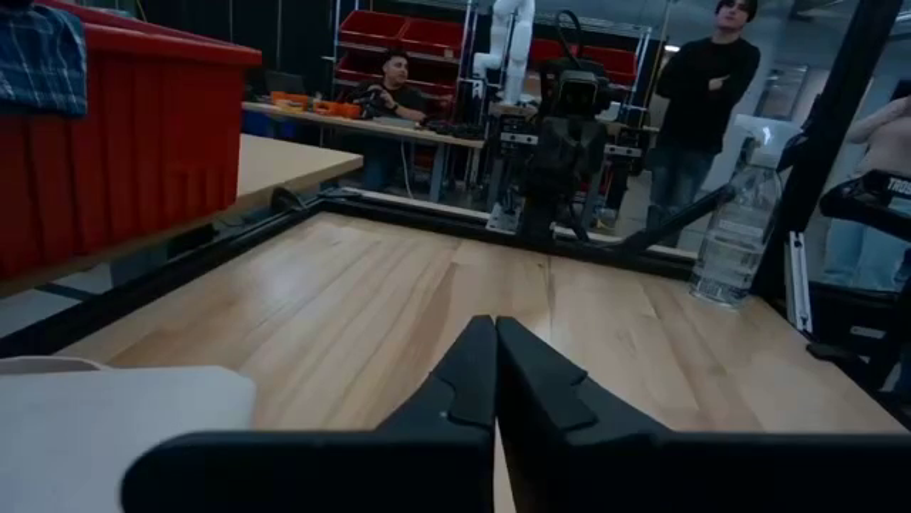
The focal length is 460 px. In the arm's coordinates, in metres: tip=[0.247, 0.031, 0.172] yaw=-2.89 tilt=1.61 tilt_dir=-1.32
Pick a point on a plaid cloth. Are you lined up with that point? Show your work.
Plaid cloth: pixel (43, 36)
Spot straight below the gripper: below the image
Error right in the image ≈ -0.321 m
Error up in the image ≈ 0.262 m
Image right, in the arm's axes = (cos(yaw), sin(yaw)) = (cos(-2.89), sin(-2.89)) = (-0.969, -0.249)
Image up, in the arm's axes = (-sin(yaw), cos(yaw)) = (0.249, -0.969)
Move = error right × image right + error up × image up = -0.321 × (-0.969, -0.249) + 0.262 × (0.249, -0.969) = (0.376, -0.174) m
Target = tip + move = (0.247, 0.031) + (0.376, -0.174) = (0.623, -0.143) m
Length of the move = √(0.376² + (-0.174)²) = 0.414 m
Lined up (within 0.02 m)? 0.414 ≥ 0.02, so no
